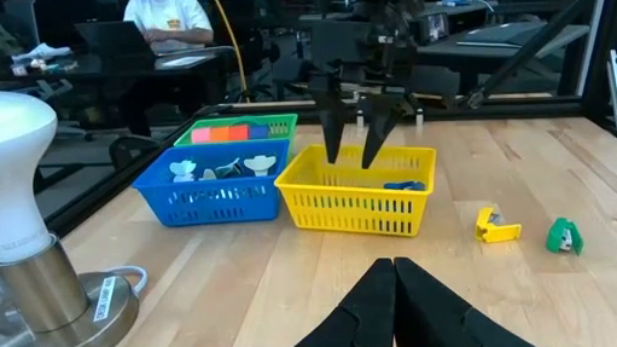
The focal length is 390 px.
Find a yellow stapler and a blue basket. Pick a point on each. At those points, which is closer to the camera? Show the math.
Yellow stapler: at (490, 233), depth ≈ 36.4 cm
Blue basket: at (238, 198), depth ≈ 40.8 cm
Depths: 36.4 < 40.8
Closer to the camera: yellow stapler
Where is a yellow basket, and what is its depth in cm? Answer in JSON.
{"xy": [338, 197], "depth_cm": 36.9}
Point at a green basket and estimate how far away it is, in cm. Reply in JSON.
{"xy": [281, 123], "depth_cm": 58.5}
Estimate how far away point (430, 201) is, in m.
0.447
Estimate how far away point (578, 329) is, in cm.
27.2
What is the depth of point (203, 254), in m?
0.378
